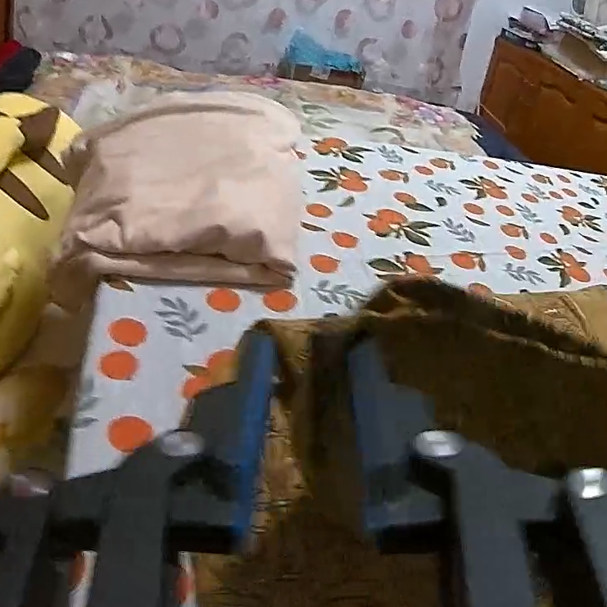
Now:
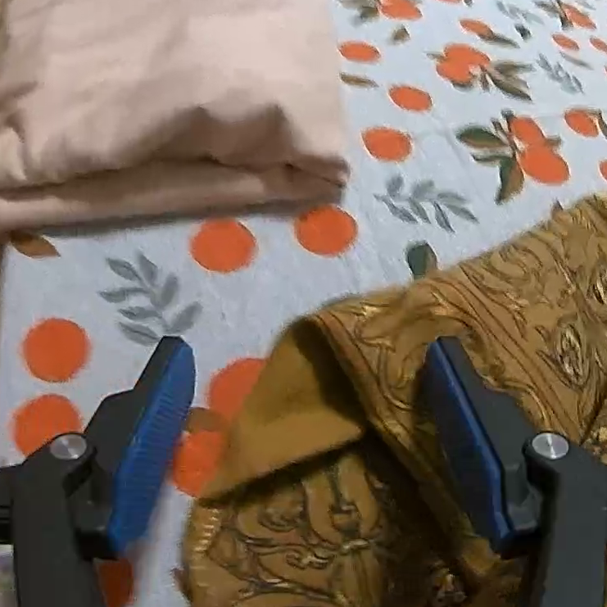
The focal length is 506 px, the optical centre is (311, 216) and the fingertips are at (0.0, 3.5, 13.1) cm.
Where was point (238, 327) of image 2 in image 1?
[226, 336]
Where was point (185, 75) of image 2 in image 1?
[213, 209]
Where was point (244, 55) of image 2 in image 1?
[246, 203]
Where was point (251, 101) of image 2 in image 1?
[247, 228]
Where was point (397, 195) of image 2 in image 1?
[324, 289]
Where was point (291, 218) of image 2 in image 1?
[261, 292]
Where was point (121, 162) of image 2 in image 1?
[176, 248]
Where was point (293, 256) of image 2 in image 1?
[260, 309]
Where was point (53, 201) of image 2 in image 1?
[133, 262]
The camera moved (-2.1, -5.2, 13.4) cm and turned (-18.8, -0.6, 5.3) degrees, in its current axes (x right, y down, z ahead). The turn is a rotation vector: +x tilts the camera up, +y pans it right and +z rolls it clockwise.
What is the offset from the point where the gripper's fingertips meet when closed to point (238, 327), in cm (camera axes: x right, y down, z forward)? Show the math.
Same point in image 1: (226, 336)
Lens distortion: small
Corrected for the turn = (226, 336) rotated by (18.8, 0.6, -5.3) degrees = (237, 175)
Shift in y = 175 - 327 = -152 px
Pixels from centre = 175 - 216 = -41 px
Depth = (focal length * move down - pixels from centre * move ahead) / shift = (506 * (-5.2) - (-41) * 13.4) / (-152) = (-2631.2 - (-549.4)) / (-152) = -2081.8 / (-152) = 13.7 cm
Right of the camera = (x - centre x) * depth / focal length = (238 - 311) * 13.7 / 506 = -2.0 cm
Down from the camera = (y - centre y) * depth / focal length = (327 - 216) * 13.7 / 506 = 3.0 cm
Offset = (right, down, depth) - fingertips = (-2.0, 3.0, 13.7) - (0.0, 3.5, 13.1) = (-2.0, -0.5, 0.6) cm
Would the fingertips close on that exact spot? maybe
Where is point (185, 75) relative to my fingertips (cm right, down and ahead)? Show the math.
Same point in image 1: (213, 209)
Lens distortion: too large to triangulate
Depth: about 15.6 cm
Right of the camera: about -4.1 cm
Down from the camera: about -4.6 cm
Offset = (right, down, depth) - fingertips = (-4.1, -4.6, 15.6) - (0.0, 3.5, 13.1) = (-4.1, -8.1, 2.5) cm
Would the fingertips close on that exact spot? no
